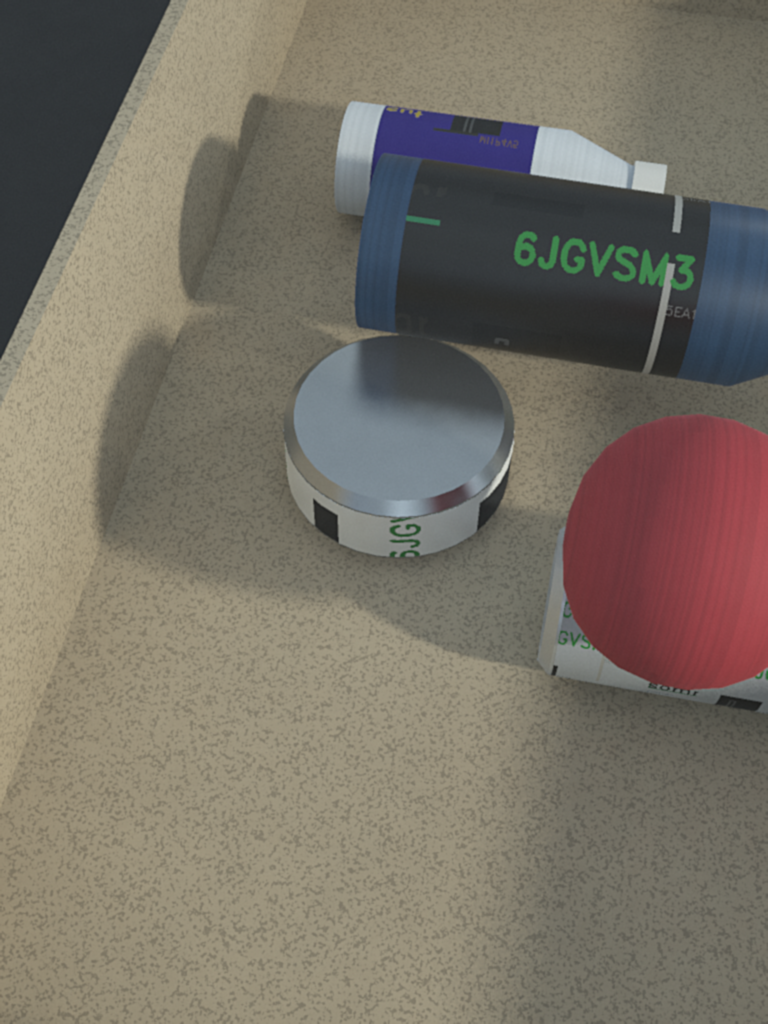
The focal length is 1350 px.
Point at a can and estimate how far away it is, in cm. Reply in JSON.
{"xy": [398, 445], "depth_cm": 48.6}
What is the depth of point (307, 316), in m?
0.569
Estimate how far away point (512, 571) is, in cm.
49.8
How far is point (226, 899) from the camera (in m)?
0.428
